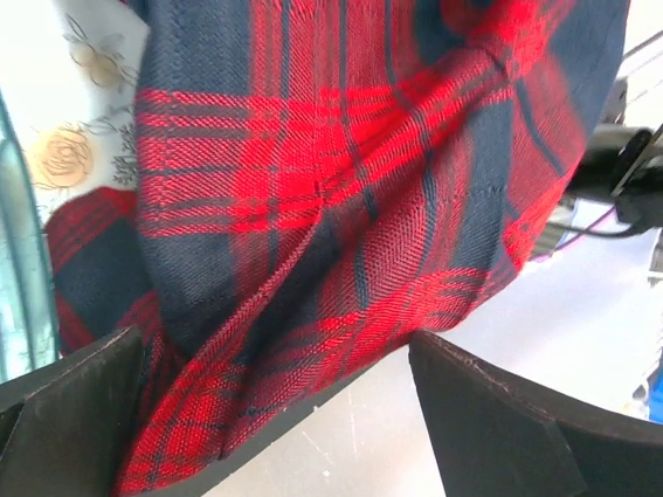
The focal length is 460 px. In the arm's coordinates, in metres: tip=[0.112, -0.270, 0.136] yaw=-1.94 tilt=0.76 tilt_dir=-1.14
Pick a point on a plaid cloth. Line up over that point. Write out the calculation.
Plaid cloth: pixel (350, 166)
Where the gripper would land: (275, 340)
Offset right in the picture ≈ 0.026 m
Offset up in the picture ≈ 0.054 m
Picture right, in the arm's axes = (cos(yaw), sin(yaw)) = (cos(-1.94), sin(-1.94)) = (-0.361, -0.933)
Picture up, in the arm's axes = (-sin(yaw), cos(yaw)) = (0.933, -0.361)
Move = offset right × picture right + offset up × picture up = 0.026 × (-0.361, -0.933) + 0.054 × (0.933, -0.361) = (0.041, -0.044) m
Target = tip + move = (0.112, -0.270) + (0.041, -0.044) = (0.153, -0.314) m
Length of the move = √(0.041² + (-0.044)²) = 0.060 m
Lined up to begin with (within 0.02 m)? 0.060 ≥ 0.02, so no
